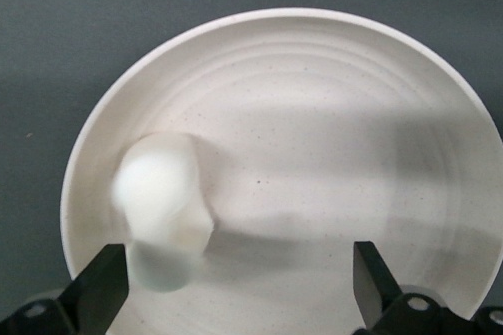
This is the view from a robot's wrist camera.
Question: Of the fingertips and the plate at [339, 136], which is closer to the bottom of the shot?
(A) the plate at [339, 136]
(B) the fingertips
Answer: B

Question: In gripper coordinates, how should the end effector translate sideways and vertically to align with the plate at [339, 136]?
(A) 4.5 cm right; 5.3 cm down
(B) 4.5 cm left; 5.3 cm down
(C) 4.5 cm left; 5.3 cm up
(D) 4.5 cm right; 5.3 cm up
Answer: D

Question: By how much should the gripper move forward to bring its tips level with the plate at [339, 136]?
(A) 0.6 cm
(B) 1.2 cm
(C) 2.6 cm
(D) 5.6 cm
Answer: C

